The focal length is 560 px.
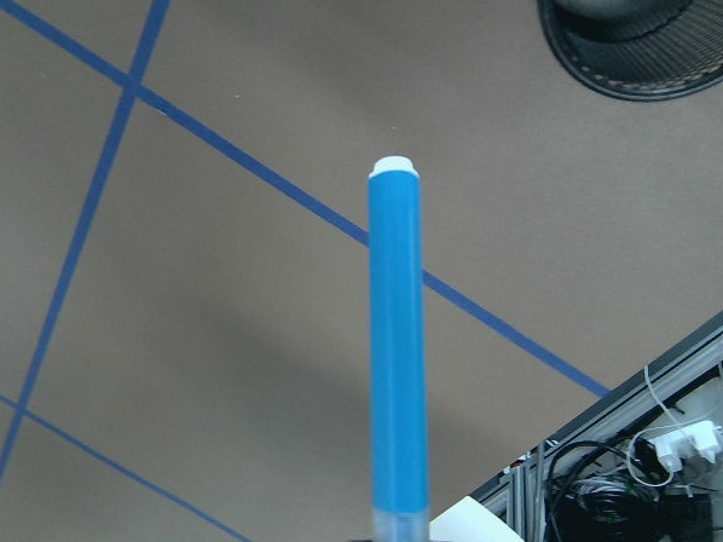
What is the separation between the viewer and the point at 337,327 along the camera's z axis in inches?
16.64

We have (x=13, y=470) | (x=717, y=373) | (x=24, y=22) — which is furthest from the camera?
(x=717, y=373)

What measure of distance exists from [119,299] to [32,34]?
0.206 metres

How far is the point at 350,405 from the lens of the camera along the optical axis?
18.11 inches

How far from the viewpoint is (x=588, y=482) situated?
1.225 meters

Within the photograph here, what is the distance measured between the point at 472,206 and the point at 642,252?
106 millimetres

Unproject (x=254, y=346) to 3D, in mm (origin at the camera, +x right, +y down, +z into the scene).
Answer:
(-87, 61, 451)

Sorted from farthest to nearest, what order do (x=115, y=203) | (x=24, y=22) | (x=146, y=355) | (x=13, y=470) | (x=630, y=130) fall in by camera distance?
(x=13, y=470) > (x=146, y=355) > (x=115, y=203) > (x=24, y=22) > (x=630, y=130)

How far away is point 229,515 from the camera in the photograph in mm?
573

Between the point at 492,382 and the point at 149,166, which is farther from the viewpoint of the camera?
the point at 492,382

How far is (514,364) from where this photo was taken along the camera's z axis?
40.5cm

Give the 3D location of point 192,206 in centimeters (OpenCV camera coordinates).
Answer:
(-12.0, -4.6, 39.6)

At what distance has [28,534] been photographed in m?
0.686

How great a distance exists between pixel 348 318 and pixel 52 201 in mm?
243

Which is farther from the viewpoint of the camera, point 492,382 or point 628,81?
point 492,382

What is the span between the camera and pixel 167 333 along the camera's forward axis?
1.529 ft

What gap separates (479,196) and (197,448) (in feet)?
1.200

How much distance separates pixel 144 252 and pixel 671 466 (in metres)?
1.114

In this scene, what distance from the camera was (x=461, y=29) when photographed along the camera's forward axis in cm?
30.2

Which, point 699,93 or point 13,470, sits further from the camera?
point 13,470

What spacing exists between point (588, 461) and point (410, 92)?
112.2 centimetres

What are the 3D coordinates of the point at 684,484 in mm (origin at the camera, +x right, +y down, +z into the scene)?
(657, 434, 1141)

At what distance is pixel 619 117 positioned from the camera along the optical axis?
0.308m
